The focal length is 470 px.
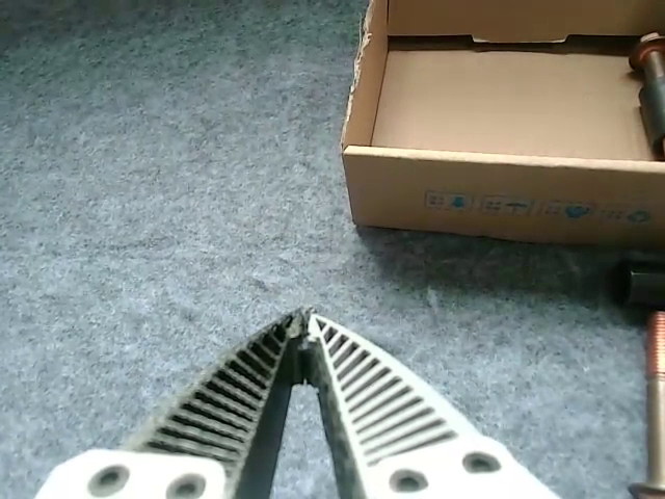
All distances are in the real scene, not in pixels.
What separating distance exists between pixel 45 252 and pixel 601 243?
268mm

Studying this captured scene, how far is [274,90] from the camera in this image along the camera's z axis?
0.928 ft

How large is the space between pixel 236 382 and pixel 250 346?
0.54 inches

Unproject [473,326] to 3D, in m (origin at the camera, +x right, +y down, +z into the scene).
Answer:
(0.058, 0.032, 0.192)

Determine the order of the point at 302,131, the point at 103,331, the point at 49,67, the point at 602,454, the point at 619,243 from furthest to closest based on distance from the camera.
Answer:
the point at 49,67, the point at 302,131, the point at 103,331, the point at 619,243, the point at 602,454

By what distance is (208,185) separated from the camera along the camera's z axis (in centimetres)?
25.3

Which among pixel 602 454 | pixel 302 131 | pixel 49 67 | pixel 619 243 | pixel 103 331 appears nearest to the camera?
pixel 602 454

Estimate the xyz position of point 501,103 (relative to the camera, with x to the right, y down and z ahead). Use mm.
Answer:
(90, -77, 249)

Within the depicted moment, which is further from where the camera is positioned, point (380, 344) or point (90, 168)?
point (90, 168)

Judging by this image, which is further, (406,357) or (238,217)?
(238,217)

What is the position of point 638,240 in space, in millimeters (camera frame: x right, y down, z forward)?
(126, -3, 192)

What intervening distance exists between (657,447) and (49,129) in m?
0.35

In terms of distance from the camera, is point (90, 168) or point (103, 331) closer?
point (103, 331)

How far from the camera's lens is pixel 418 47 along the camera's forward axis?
11.00 inches

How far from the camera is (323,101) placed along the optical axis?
27.3 cm

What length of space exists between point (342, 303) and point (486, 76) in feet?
0.50

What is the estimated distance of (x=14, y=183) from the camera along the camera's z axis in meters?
0.28

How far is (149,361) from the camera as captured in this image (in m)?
0.21

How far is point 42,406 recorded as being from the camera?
20.3cm

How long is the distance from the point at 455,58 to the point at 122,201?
0.20 metres

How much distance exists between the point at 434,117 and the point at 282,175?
0.09 meters

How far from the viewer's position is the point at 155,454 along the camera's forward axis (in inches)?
2.97

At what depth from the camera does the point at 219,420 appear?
0.297 feet
